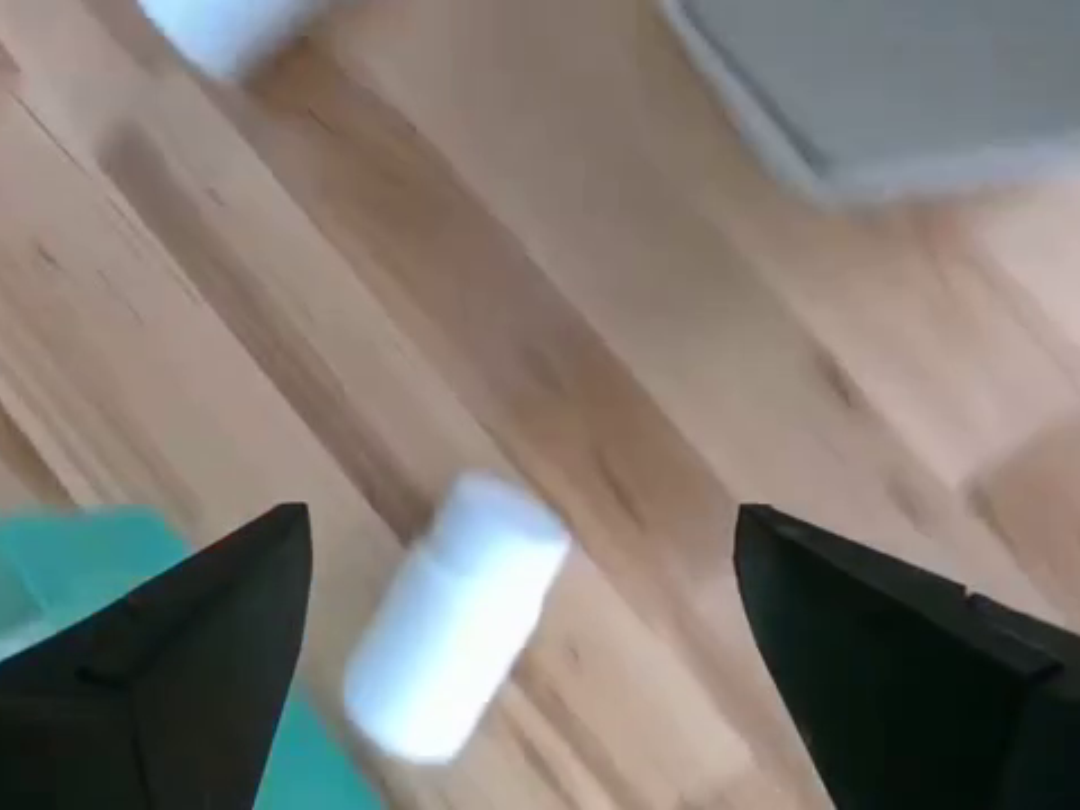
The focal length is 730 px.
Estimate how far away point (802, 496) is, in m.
0.200
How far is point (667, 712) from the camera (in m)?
0.216
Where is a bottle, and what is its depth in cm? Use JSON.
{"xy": [444, 640], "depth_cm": 18.8}
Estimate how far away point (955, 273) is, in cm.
18.6
